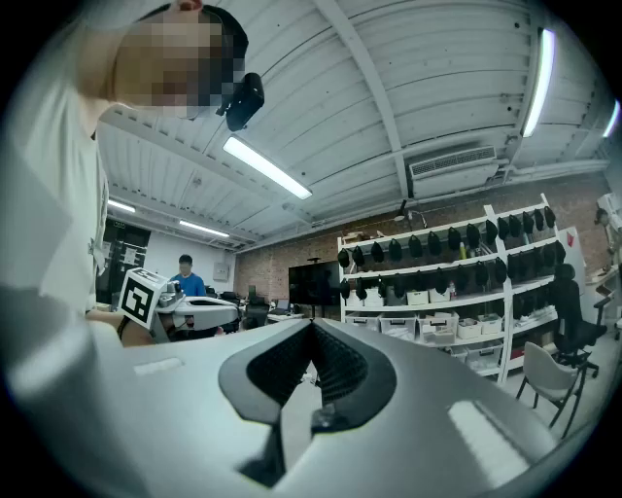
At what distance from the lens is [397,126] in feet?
3.92

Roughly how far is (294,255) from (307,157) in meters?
2.29

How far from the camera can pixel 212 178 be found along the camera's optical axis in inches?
78.18

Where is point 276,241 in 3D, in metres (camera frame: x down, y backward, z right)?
(-0.174, -3.943, -1.003)

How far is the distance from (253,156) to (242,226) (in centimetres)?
300.8

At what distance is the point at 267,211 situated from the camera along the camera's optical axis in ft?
10.29

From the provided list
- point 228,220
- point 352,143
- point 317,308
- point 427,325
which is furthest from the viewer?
point 228,220

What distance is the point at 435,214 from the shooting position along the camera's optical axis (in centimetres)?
185.4

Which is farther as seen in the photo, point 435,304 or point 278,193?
point 278,193

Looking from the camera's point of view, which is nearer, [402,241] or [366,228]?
[402,241]

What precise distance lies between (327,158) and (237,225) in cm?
312.6

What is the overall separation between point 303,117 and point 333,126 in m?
0.34

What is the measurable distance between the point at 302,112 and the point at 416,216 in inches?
84.00

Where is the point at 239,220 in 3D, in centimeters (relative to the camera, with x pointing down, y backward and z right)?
(-71.9, -353.9, -190.6)

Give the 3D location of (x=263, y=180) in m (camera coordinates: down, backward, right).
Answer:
(-1.075, -2.150, -0.783)

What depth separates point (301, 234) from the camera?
3368 mm

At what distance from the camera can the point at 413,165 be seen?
4.789 ft

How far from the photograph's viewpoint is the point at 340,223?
2.82 m

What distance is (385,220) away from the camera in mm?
2368

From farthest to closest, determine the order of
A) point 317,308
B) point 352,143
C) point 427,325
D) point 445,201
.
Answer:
point 317,308 > point 445,201 > point 352,143 > point 427,325

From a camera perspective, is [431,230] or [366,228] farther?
[366,228]

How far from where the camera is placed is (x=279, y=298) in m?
3.56

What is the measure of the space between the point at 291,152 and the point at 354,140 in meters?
0.78
